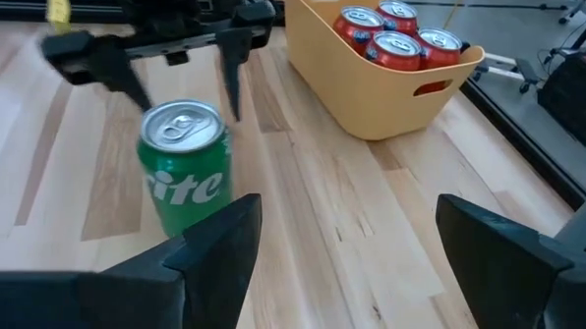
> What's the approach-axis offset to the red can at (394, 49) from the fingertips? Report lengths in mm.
272 mm
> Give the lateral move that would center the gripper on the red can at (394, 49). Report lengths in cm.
right: 7.2 cm
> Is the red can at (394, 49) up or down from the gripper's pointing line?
up
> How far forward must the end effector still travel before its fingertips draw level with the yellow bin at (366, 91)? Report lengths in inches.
10.4 in
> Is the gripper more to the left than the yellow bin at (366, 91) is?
yes
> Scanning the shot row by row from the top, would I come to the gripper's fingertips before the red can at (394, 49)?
no
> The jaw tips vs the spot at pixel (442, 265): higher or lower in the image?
higher
